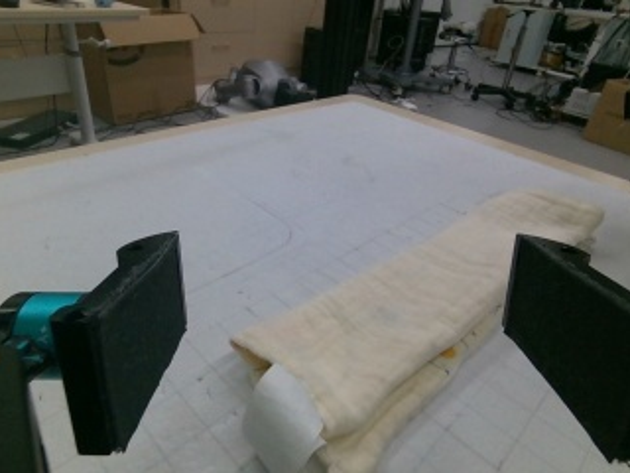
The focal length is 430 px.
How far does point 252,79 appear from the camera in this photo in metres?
2.512

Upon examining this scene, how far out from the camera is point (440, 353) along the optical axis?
0.722 feet

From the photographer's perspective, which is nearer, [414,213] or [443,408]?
[443,408]

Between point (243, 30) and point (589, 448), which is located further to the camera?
point (243, 30)

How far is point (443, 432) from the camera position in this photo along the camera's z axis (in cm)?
19.2

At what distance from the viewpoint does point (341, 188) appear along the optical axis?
1.283ft

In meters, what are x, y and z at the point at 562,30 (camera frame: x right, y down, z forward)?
(2.062, -1.719, 3.595)

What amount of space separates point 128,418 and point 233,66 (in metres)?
3.238

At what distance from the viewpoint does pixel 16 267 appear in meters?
0.256

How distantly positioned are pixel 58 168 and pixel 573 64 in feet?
13.963

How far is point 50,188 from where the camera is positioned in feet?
1.117

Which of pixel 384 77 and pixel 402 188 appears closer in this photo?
pixel 402 188

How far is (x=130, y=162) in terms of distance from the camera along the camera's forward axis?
0.394m

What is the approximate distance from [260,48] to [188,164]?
3.027 meters

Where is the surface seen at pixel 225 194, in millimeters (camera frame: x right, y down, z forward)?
(-76, -36, 360)

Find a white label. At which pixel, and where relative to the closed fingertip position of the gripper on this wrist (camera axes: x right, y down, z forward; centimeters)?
(280,422), offset (-1.9, 6.1, 4.3)

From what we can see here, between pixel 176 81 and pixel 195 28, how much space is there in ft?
1.001

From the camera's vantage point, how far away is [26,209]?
0.310 m
